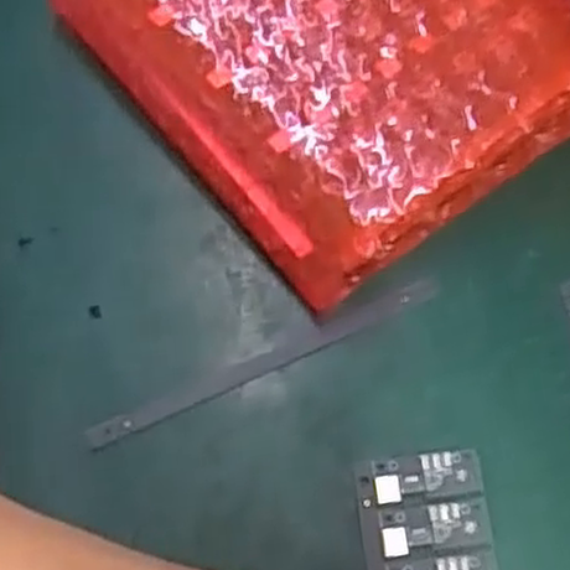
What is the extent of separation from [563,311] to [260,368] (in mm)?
79

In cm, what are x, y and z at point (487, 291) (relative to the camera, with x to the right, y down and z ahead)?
(5.3, 0.2, 25.5)

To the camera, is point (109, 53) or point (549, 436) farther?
point (109, 53)

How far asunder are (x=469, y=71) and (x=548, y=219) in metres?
0.046

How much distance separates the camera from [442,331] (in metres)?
0.251

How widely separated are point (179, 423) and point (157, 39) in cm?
10.0

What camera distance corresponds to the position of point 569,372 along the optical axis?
0.247m

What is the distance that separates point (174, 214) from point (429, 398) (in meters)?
0.082

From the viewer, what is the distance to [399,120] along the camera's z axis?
9.71 inches

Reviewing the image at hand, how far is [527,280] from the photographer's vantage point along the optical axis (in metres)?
0.257

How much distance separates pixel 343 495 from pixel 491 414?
4.2 cm

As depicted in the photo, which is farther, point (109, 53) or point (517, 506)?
point (109, 53)

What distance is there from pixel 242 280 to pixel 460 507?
0.079 meters

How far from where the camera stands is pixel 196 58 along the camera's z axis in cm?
25.7

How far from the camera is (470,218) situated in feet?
0.862

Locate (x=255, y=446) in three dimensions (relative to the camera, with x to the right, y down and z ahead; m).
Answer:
(-0.007, 0.039, 0.241)

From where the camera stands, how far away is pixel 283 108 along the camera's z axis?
0.249 meters

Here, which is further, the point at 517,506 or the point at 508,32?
the point at 508,32

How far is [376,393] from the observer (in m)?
0.245

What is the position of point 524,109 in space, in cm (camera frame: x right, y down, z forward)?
(6.1, -4.5, 24.8)

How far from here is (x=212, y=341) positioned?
0.251 m
